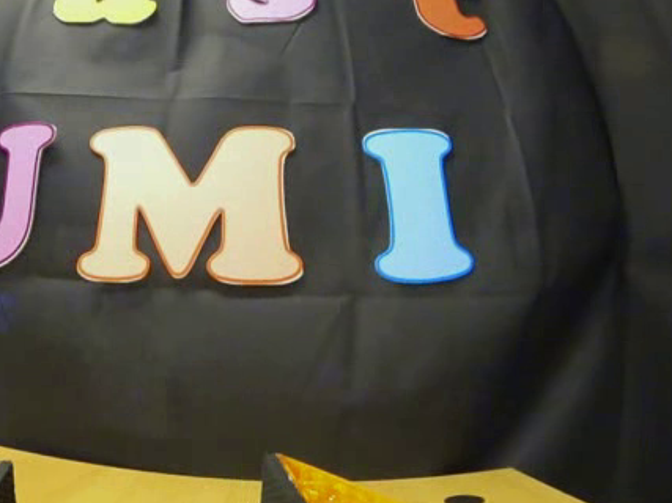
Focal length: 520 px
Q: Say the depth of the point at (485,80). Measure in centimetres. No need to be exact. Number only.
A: 95
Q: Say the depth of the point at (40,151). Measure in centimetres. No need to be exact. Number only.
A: 80
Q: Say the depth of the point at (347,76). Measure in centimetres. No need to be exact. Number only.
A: 91
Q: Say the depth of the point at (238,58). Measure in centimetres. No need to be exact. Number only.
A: 90
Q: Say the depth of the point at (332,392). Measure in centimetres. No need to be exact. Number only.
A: 78
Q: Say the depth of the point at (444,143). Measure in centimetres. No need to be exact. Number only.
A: 89
